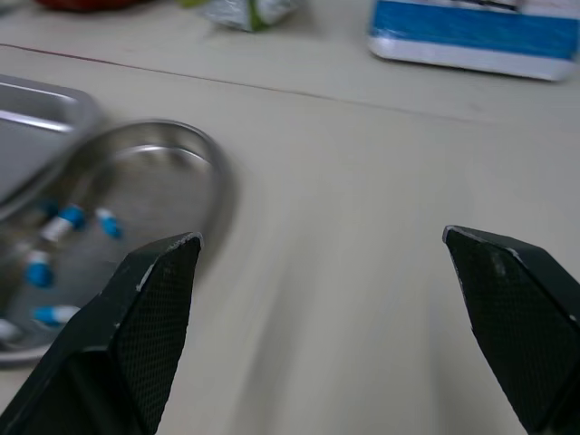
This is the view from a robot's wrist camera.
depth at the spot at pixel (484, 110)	30 cm
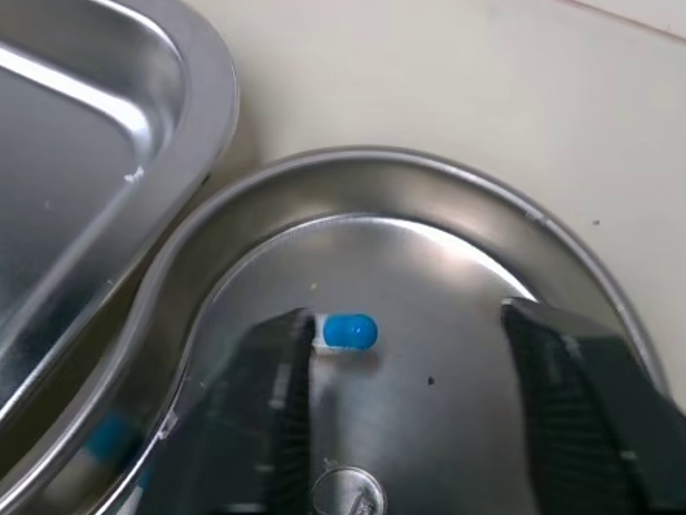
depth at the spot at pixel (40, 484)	10 cm
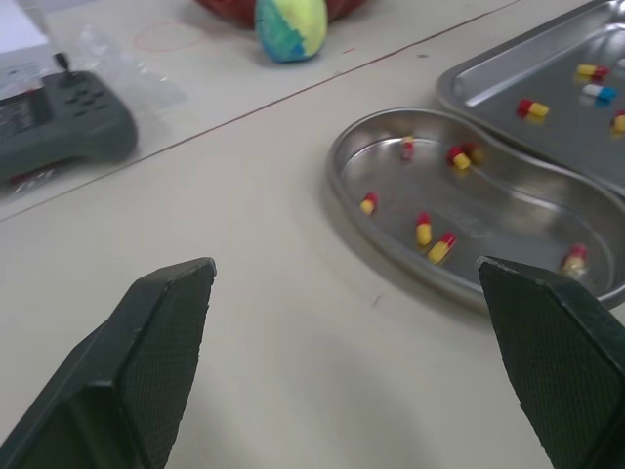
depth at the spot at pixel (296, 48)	35 cm
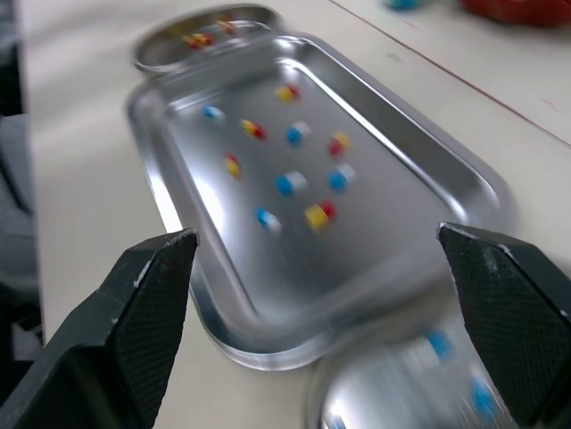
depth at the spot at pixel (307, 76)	36 cm
